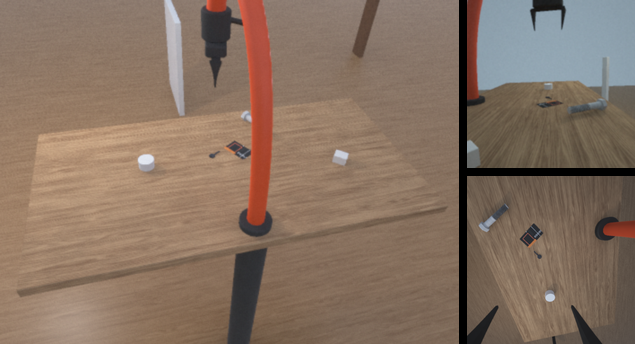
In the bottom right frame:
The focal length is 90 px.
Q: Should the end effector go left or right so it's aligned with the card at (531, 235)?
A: Left, I think.
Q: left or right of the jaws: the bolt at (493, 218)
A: Left!
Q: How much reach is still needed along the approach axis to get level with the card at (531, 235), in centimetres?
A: Close to 27.2 cm.
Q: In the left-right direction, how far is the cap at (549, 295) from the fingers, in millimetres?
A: 49 mm right, approximately.
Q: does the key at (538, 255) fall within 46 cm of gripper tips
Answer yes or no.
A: Yes
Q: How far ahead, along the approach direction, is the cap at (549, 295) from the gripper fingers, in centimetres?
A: I'd say 24.8 cm.
